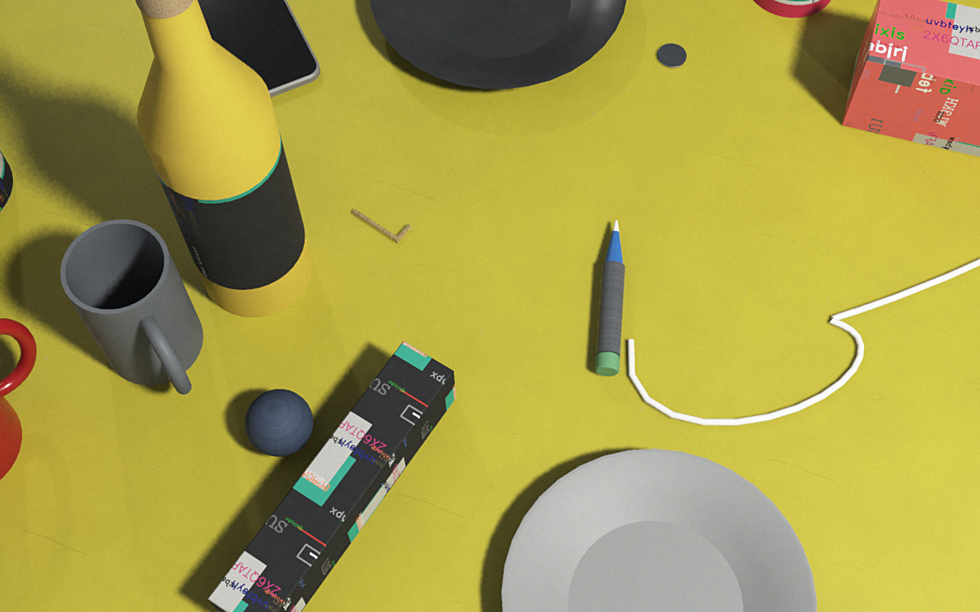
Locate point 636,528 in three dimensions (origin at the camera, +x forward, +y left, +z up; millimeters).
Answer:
(841, -91, -138)

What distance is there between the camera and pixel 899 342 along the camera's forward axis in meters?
0.902

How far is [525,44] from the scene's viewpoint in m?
1.015

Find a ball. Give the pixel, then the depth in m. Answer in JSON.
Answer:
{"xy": [279, 422], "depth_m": 0.836}

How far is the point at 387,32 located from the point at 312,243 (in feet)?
0.575

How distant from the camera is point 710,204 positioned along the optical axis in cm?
95.3

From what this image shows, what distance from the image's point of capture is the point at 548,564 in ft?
2.703

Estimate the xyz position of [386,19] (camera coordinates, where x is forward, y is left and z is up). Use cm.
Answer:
(100.8, 7.7, 21.3)

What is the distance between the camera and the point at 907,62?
0.913 m

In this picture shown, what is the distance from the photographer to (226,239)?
82.2 cm

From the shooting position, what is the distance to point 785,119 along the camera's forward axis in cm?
98.6

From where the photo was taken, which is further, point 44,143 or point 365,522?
point 44,143

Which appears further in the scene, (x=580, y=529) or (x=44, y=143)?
(x=44, y=143)

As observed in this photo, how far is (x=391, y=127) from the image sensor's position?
0.987 m

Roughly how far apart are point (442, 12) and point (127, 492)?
0.428 metres

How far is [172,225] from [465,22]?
0.269m

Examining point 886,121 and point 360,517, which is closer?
point 360,517

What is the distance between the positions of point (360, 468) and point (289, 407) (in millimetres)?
63

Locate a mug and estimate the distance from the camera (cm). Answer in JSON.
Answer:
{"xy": [122, 280], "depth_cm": 88.7}
